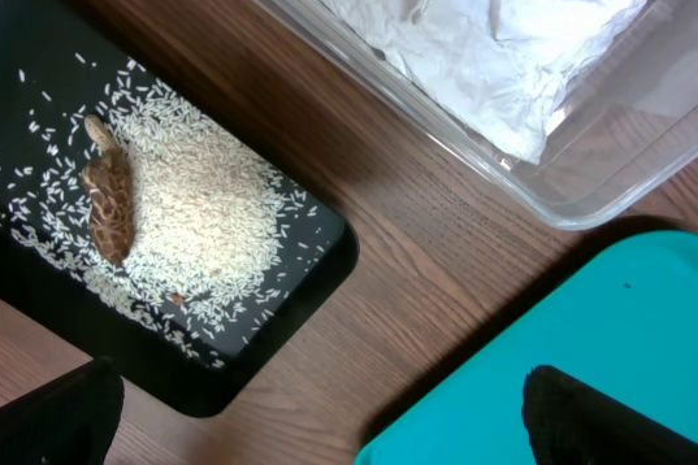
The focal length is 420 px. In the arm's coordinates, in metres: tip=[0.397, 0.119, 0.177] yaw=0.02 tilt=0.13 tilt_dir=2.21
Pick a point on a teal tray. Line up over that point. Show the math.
Teal tray: pixel (633, 327)
Spot straight below the gripper: (347, 188)
Gap right in the image ≈ 0.193 m
Gap up in the image ≈ -0.089 m
Image right, in the arm's axes = (cos(yaw), sin(yaw)) = (cos(0.02), sin(0.02)) = (1.000, 0.020)
Image up, in the arm's axes = (-sin(yaw), cos(yaw)) = (-0.020, 1.000)
Move = gap right × image right + gap up × image up = 0.193 × (1.000, 0.020) + (-0.089) × (-0.020, 1.000) = (0.195, -0.085) m
Target = tip + move = (0.397, 0.119) + (0.195, -0.085) = (0.592, 0.034) m
Length of the move = √(0.195² + (-0.085)²) = 0.213 m
Lined up before moving (within 0.02 m)? 0.213 ≥ 0.02, so no
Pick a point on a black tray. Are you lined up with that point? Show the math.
Black tray: pixel (39, 34)
Spot straight below the gripper: (347, 188)
Gap right in the image ≈ -0.182 m
Gap up in the image ≈ 0.089 m
Image right, in the arm's axes = (cos(yaw), sin(yaw)) = (cos(0.02), sin(0.02)) = (1.000, 0.020)
Image up, in the arm's axes = (-sin(yaw), cos(yaw)) = (-0.020, 1.000)
Move = gap right × image right + gap up × image up = -0.182 × (1.000, 0.020) + 0.089 × (-0.020, 1.000) = (-0.184, 0.085) m
Target = tip + move = (0.397, 0.119) + (-0.184, 0.085) = (0.213, 0.204) m
Length of the move = √((-0.184)² + 0.085²) = 0.203 m
Lined up (within 0.02 m)? 0.203 ≥ 0.02, so no
